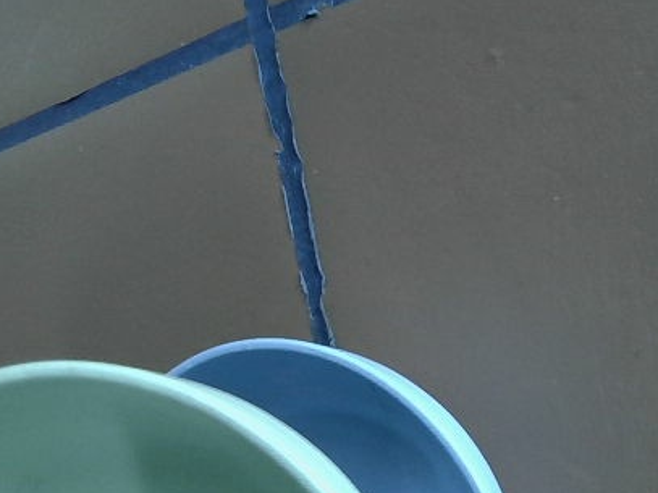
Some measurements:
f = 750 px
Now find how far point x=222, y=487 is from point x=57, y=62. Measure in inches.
8.6 inches
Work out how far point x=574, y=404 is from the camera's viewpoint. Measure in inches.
8.9 inches
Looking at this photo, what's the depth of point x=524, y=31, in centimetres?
23.5 centimetres
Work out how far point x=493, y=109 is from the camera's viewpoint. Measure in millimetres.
239 millimetres
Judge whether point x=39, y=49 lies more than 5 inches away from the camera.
yes
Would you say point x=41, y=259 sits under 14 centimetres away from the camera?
no
